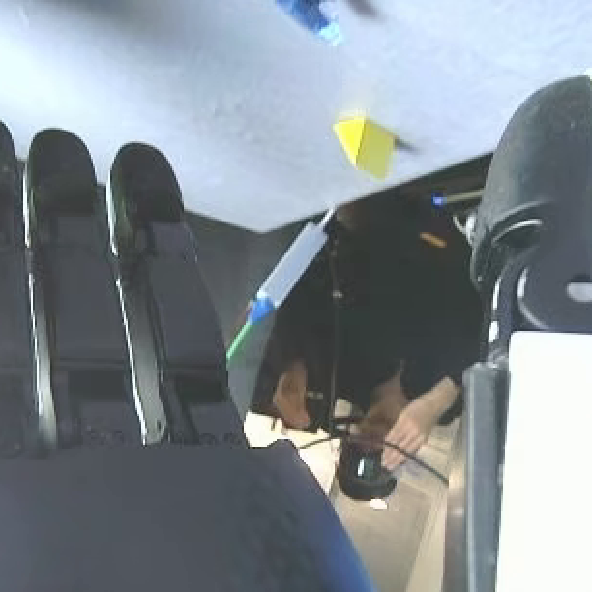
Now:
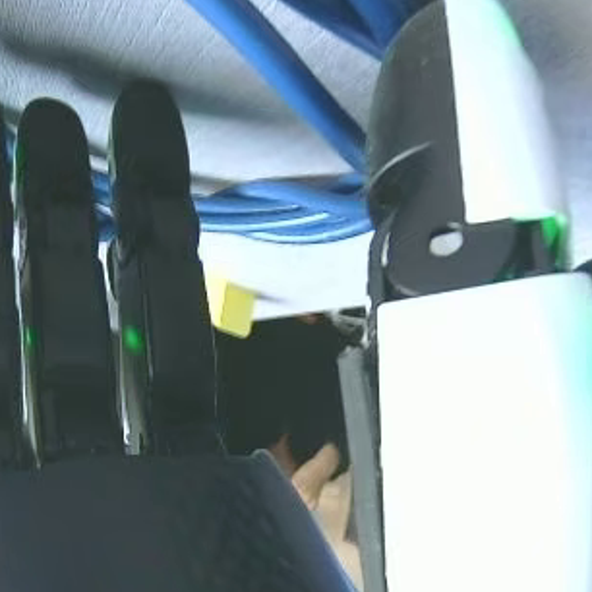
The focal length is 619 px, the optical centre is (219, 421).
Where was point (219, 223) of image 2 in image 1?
out of view
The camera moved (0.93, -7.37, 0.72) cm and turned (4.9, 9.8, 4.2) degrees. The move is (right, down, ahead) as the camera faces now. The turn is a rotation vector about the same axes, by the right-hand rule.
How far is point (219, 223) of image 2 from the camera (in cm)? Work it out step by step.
Match in image 1: out of view, so can't triangulate
Estimated depth ≈ 21.8 cm
